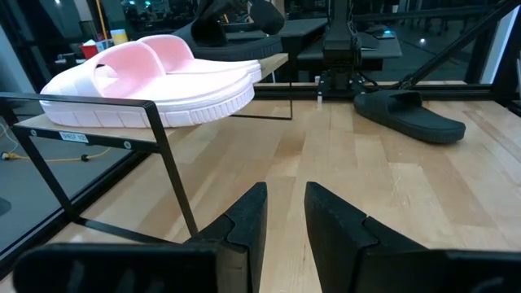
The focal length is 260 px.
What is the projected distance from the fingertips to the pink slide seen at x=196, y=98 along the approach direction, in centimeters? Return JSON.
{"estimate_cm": 12.7}
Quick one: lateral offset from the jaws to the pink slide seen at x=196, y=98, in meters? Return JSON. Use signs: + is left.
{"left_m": 0.066}
